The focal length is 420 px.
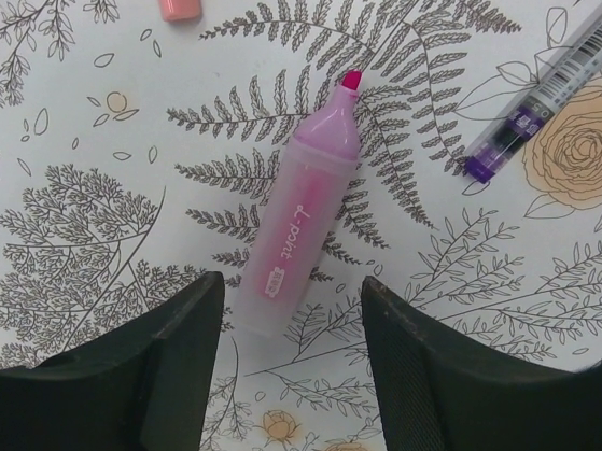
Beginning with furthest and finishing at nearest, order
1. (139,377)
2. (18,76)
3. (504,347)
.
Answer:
(504,347) > (18,76) > (139,377)

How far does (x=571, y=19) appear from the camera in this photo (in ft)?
0.408

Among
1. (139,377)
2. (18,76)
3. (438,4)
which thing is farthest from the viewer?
(18,76)

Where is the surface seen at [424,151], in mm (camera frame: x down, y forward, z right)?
(-25, 144, 42)

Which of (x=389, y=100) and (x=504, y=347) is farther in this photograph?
(x=504, y=347)

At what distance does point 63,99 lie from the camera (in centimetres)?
15.0

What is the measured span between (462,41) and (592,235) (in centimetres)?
8.3

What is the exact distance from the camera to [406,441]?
0.086m

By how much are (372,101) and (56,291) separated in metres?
0.157

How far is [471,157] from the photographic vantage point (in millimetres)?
138

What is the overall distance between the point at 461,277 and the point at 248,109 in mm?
100

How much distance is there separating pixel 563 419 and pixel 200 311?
0.089m

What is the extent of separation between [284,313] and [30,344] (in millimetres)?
132

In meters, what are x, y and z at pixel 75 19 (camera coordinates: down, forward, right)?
(-0.068, 0.139, -0.075)

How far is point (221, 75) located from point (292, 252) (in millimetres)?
64

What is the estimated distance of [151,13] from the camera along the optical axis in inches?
5.33

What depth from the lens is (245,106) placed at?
0.144m

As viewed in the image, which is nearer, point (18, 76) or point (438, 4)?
point (438, 4)

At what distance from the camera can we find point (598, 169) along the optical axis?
0.140 meters

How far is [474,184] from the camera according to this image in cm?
14.7

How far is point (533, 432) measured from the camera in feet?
0.153

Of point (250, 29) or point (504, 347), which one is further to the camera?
point (504, 347)

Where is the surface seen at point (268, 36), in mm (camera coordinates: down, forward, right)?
(-60, 135, -10)
